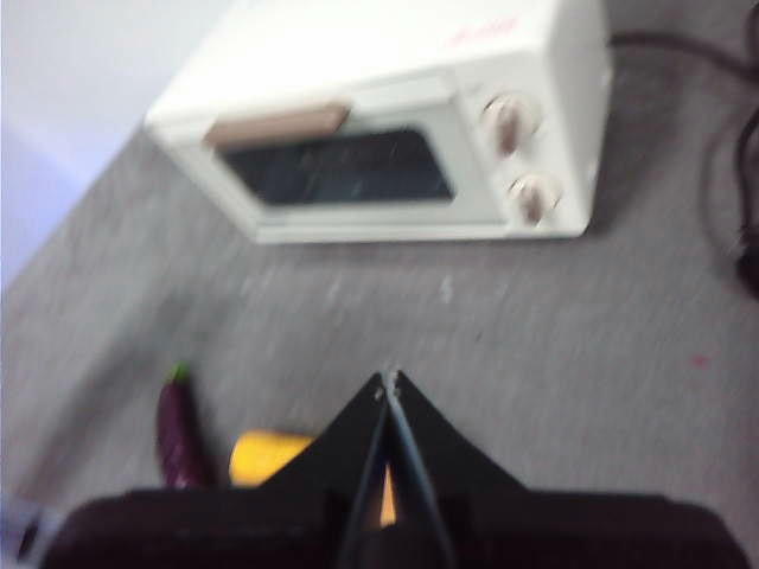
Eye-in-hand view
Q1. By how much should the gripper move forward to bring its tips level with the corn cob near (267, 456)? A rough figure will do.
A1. About 23 cm along the axis.

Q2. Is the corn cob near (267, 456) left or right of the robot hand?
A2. Easy: left.

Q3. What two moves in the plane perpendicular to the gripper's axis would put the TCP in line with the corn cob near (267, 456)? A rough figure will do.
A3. Move 10 cm left and 21 cm down.

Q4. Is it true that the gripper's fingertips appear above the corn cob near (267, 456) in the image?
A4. Yes.

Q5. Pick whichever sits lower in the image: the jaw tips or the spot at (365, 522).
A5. The spot at (365, 522) is lower in the image.

